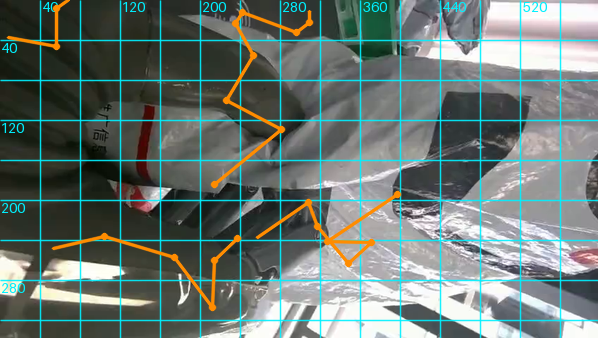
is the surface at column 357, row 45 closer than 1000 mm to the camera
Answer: yes
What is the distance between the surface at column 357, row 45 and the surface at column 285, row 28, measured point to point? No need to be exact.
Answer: 206 mm
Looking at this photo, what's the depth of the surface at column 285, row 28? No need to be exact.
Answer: 473 mm
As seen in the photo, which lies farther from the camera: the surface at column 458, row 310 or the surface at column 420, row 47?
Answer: the surface at column 458, row 310
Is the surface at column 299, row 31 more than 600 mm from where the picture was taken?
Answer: no
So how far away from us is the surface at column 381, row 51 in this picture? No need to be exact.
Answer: 599 mm
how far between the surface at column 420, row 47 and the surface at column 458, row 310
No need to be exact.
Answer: 2400 mm
